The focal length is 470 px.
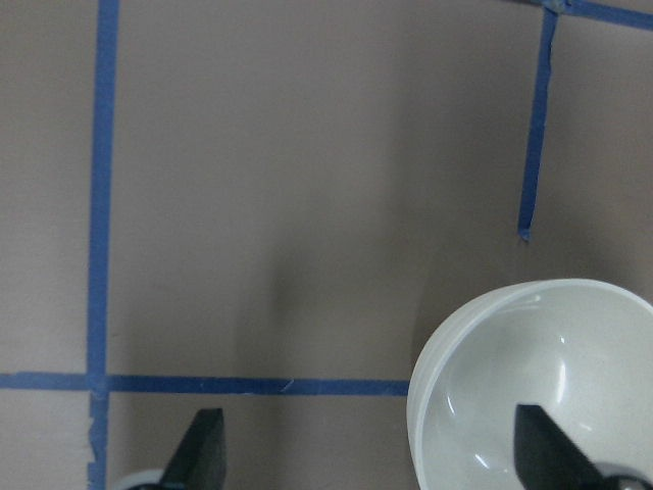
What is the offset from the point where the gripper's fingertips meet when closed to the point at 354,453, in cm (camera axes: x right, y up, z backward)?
(0.4, -7.4, -14.1)

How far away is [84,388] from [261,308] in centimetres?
11.0

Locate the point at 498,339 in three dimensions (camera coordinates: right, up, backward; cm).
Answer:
(10.9, -6.0, -30.5)

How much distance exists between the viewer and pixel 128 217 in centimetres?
26.4

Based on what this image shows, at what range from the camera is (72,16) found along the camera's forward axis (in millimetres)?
247

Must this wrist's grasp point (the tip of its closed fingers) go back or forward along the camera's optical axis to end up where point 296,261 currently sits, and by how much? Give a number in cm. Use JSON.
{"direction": "forward", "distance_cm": 12.1}

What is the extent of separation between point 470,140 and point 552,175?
2.36 inches

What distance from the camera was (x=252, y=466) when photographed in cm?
29.2

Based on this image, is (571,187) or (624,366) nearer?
(624,366)

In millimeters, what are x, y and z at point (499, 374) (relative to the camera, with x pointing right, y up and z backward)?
(110, -82, -307)

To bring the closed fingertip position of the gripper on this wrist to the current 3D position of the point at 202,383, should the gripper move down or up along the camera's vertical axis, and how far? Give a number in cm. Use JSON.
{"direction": "down", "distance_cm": 2.3}

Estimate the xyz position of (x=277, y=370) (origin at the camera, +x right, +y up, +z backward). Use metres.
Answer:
(-0.032, -0.074, -0.286)

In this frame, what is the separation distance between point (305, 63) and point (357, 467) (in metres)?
0.249

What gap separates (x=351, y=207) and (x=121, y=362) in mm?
161

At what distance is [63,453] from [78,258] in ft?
0.377

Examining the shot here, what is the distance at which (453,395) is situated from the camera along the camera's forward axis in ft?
0.981

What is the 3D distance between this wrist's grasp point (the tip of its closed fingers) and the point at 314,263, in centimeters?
13.4

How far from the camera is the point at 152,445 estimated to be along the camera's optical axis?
0.280 meters

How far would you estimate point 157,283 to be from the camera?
0.271 meters

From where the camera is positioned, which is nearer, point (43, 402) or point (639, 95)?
point (43, 402)

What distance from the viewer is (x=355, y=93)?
27.7cm

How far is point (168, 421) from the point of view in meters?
0.280

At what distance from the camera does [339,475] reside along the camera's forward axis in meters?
0.301

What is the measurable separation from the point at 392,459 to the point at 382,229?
0.150 m
